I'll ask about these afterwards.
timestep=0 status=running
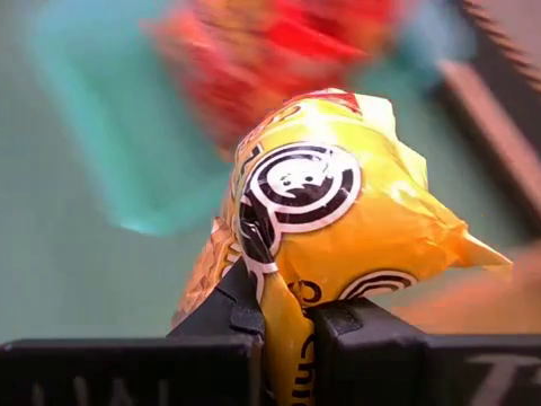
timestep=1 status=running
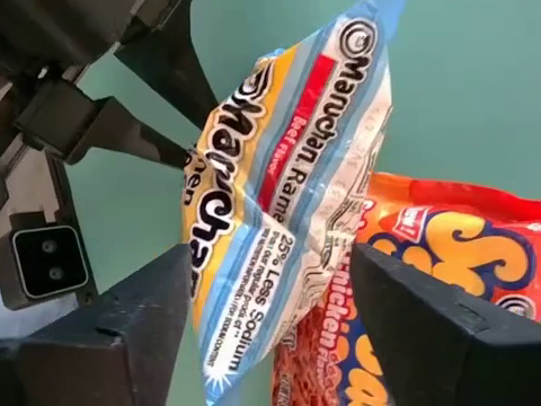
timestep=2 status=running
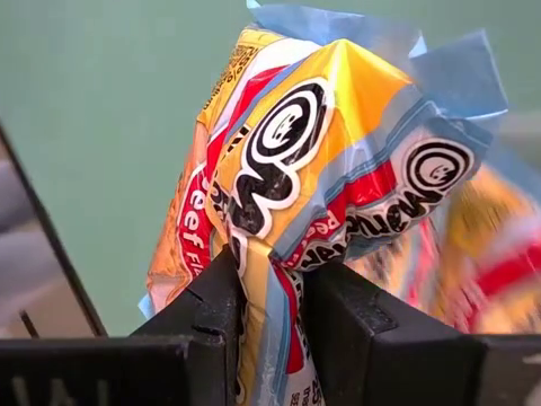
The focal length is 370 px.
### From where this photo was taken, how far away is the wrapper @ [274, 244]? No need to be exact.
8 cm

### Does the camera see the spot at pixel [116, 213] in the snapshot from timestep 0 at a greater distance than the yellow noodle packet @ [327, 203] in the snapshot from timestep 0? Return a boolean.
True

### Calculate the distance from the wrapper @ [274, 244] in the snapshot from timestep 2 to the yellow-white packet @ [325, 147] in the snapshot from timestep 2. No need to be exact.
2 cm

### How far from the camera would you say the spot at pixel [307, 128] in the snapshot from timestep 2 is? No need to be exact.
8 cm

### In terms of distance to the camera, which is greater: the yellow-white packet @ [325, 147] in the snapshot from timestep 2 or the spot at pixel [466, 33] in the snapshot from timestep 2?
The spot at pixel [466, 33] in the snapshot from timestep 2

